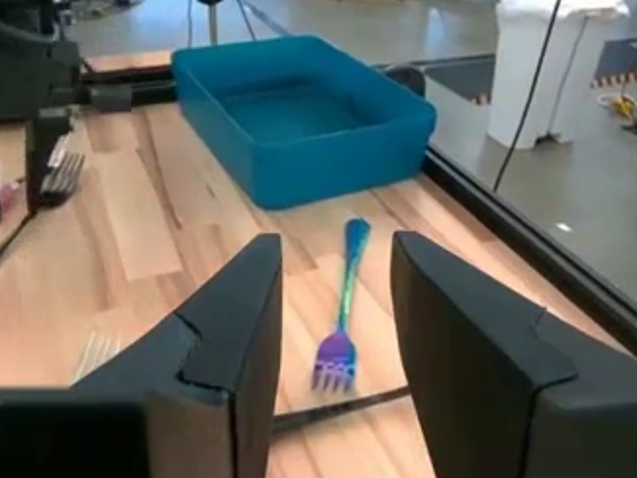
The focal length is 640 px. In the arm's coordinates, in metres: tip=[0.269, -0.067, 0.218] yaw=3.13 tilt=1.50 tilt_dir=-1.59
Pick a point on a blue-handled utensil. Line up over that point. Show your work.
Blue-handled utensil: pixel (338, 351)
Where the gripper would land: below the image
Gap right in the image ≈ 0.031 m
Gap up in the image ≈ 0.219 m
Image right, in the arm's axes = (cos(yaw), sin(yaw)) = (cos(3.13), sin(3.13)) = (-1.000, 0.012)
Image up, in the arm's axes = (-sin(yaw), cos(yaw)) = (-0.012, -1.000)
Move = gap right × image right + gap up × image up = 0.031 × (-1.000, 0.012) + 0.219 × (-0.012, -1.000) = (-0.034, -0.219) m
Target = tip + move = (0.269, -0.067) + (-0.034, -0.219) = (0.235, -0.286) m
Length of the move = √((-0.034)² + (-0.219)²) = 0.222 m
Lined up before the move (within 0.02 m)? 0.222 ≥ 0.02, so no
